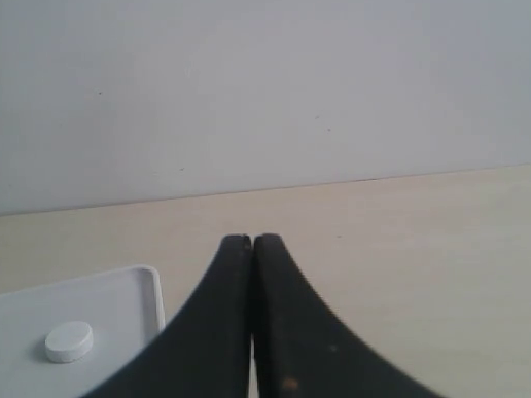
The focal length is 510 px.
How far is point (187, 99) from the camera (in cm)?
68.2
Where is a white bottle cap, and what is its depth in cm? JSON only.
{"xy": [69, 341], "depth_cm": 44.6}
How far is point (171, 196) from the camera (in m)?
0.739
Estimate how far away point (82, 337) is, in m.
0.448
